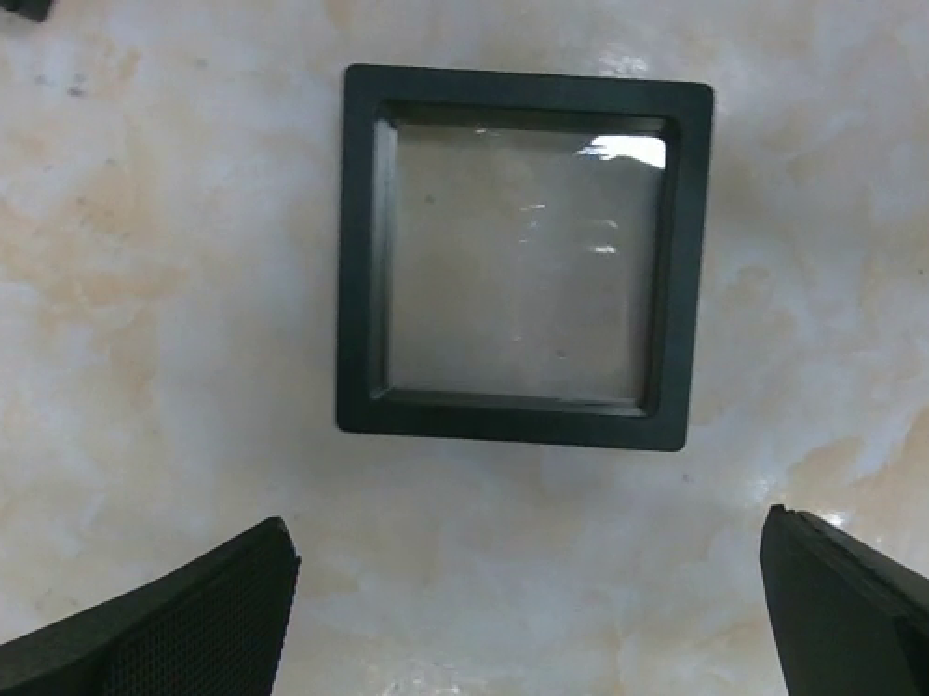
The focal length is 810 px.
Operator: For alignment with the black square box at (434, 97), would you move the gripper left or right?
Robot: Left.
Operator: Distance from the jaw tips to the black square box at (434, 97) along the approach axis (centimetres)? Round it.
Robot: 6 centimetres ahead.
